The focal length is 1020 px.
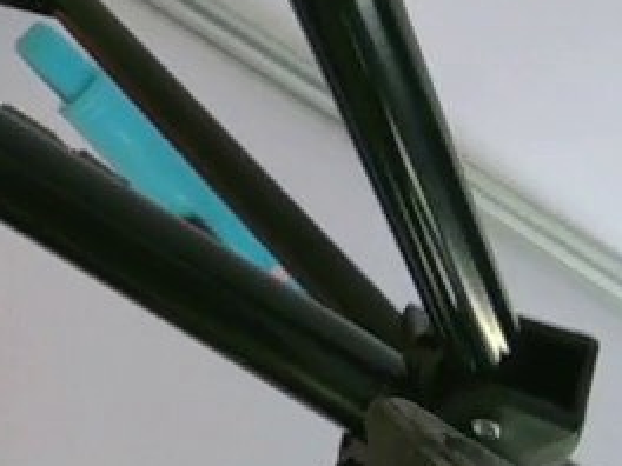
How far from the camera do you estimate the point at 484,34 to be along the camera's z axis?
33.16 inches

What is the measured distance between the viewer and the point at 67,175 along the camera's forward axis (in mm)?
178

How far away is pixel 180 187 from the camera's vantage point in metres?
0.488

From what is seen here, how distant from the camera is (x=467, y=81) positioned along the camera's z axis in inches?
35.51

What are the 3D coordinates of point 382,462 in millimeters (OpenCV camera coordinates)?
(9, 31, 141)

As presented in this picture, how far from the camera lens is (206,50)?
38.16 inches

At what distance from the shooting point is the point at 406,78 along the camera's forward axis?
148 mm

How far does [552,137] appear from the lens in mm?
929

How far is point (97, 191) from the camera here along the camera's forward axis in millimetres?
179

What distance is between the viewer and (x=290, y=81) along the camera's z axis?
3.203 ft

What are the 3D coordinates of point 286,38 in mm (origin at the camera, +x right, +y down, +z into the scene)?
(-28, -178, 962)

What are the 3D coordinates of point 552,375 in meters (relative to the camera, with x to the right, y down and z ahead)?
(0.041, 0.025, 0.190)
